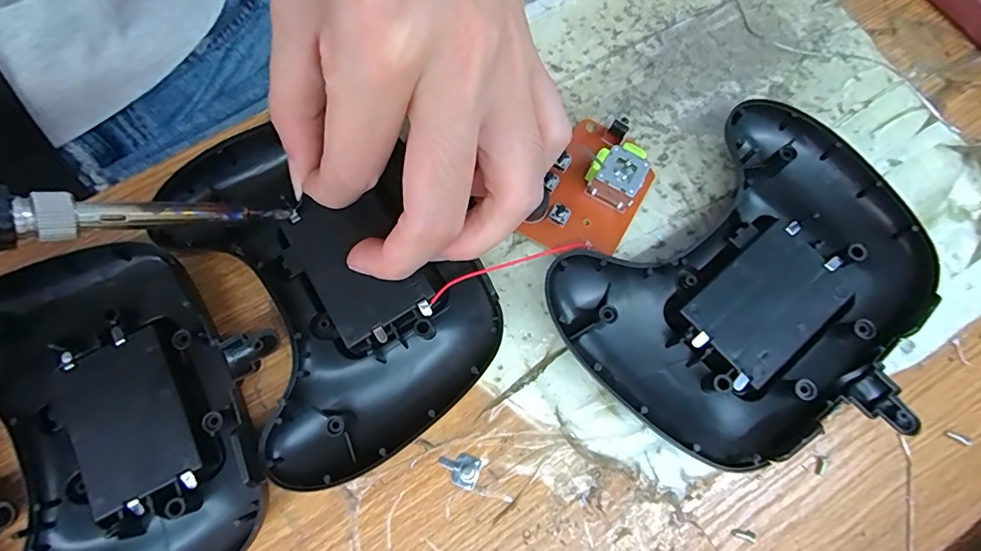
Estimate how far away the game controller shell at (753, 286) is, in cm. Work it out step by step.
Opposite edges: (548, 272), (918, 431)
Real size ≈ 14.0 cm
Size in pixels = √((918 − 548)² + (431 − 272)²) = 403 px
Focal length ≈ 480 px
Depth = focal length × real size ÷ size in pixels = 480 × 14.0 ÷ 403 = 16.7 cm
